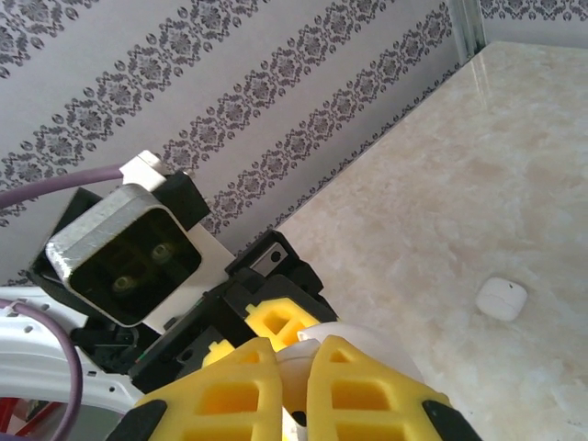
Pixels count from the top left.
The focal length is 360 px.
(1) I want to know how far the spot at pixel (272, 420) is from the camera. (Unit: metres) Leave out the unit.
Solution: 0.058
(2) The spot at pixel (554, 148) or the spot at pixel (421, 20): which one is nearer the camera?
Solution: spot at pixel (554, 148)
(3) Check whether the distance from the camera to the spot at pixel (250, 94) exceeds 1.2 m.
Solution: No.
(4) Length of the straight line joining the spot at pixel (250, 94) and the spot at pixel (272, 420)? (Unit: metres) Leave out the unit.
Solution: 0.627
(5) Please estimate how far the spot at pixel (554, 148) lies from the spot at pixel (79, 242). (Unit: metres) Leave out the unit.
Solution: 0.581
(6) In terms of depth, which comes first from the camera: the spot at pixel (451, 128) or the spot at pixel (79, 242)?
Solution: spot at pixel (79, 242)
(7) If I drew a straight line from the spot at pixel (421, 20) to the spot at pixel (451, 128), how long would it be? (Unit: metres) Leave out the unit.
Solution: 0.244
